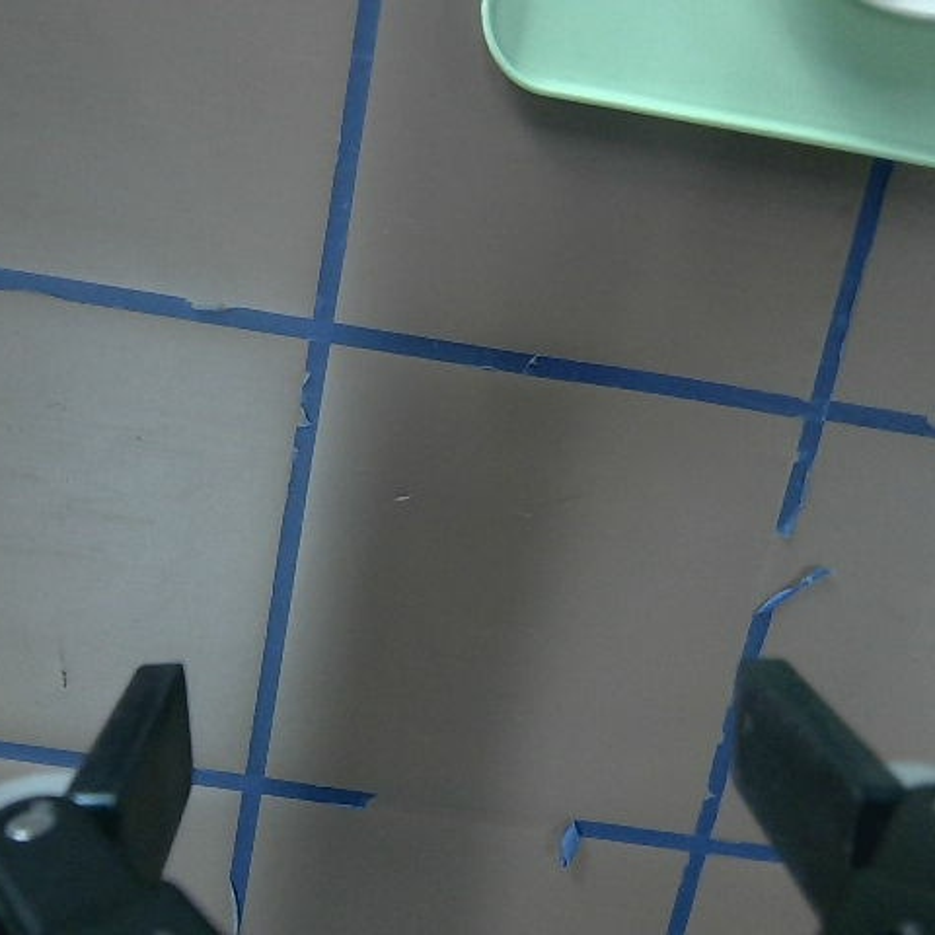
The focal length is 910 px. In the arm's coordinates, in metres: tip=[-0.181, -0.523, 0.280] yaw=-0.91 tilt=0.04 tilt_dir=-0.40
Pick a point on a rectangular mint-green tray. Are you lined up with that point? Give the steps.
Rectangular mint-green tray: at (852, 76)
Where the gripper would land: (411, 438)
Gap right in the picture ≈ 0.194 m
Gap up in the picture ≈ 0.155 m
Picture right, in the arm's axes = (cos(yaw), sin(yaw)) = (cos(-0.91), sin(-0.91)) = (0.614, -0.790)
Picture up, in the arm's axes = (-sin(yaw), cos(yaw)) = (0.790, 0.614)
Move = gap right * picture right + gap up * picture up = 0.194 * (0.614, -0.790) + 0.155 * (0.790, 0.614) = (0.242, -0.058) m
Goal = tip + move = (-0.181, -0.523) + (0.242, -0.058) = (0.061, -0.581) m
Length of the move = sqrt(0.242^2 + (-0.058)^2) = 0.249 m
Lined up (within 0.02 m)? 0.249 >= 0.02, so no
